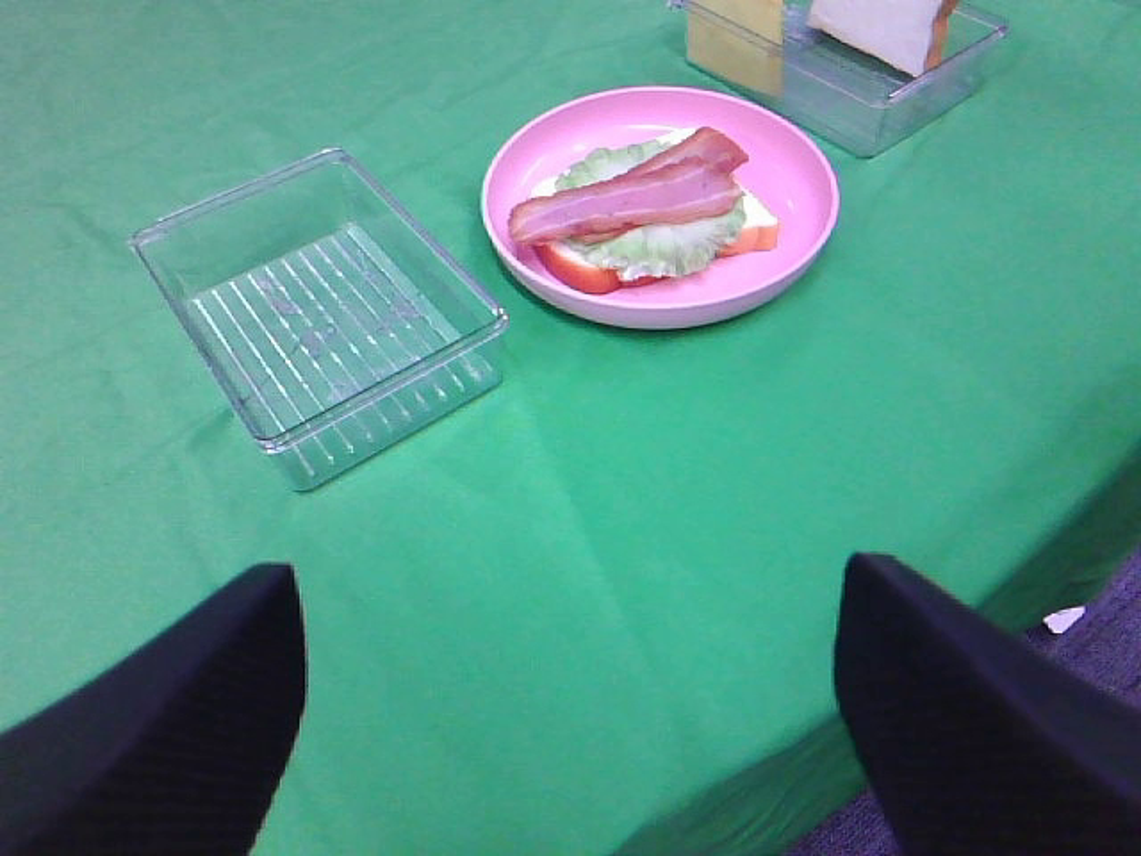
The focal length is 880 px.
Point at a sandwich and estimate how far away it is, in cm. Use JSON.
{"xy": [644, 213], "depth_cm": 50.7}
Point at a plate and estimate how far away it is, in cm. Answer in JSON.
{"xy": [790, 173], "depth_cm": 55.0}
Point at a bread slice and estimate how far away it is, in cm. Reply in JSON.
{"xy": [897, 31], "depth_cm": 62.6}
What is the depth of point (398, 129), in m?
0.632
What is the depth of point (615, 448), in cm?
44.0
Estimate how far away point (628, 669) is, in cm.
36.7
